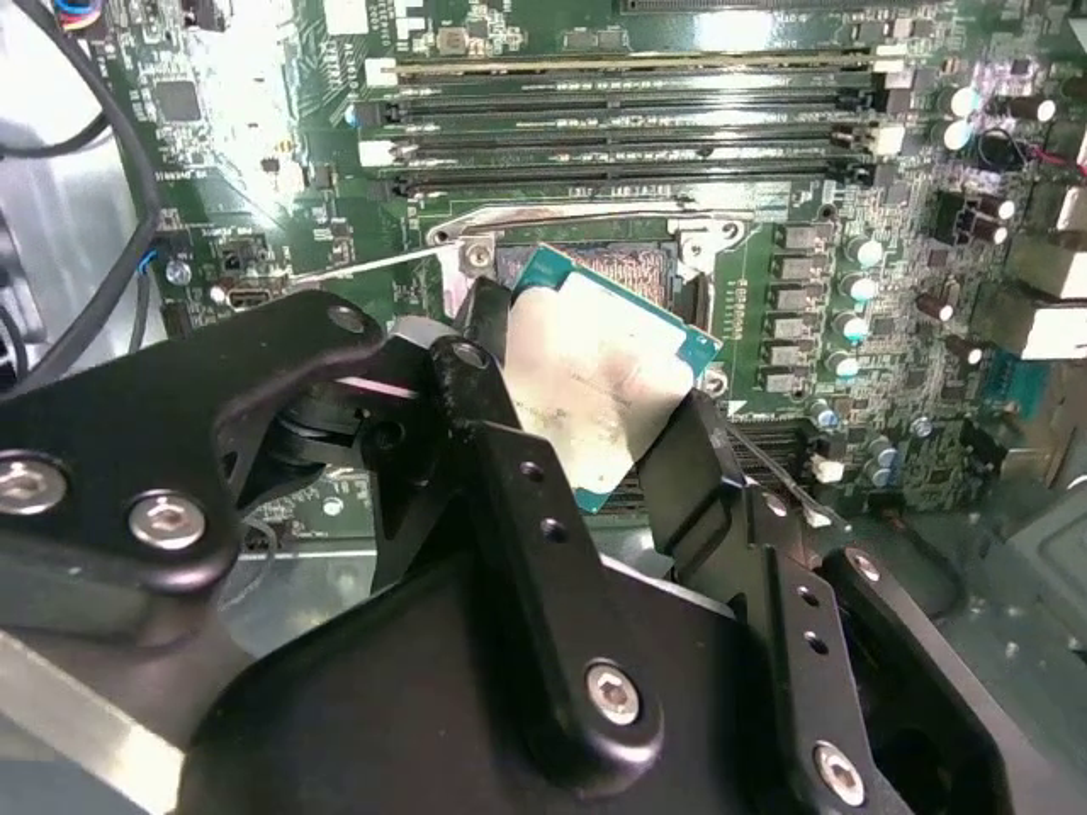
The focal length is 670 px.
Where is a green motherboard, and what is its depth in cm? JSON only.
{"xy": [805, 174], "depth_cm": 21.3}
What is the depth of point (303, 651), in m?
0.061
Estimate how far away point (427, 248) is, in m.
0.199
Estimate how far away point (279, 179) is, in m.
0.211
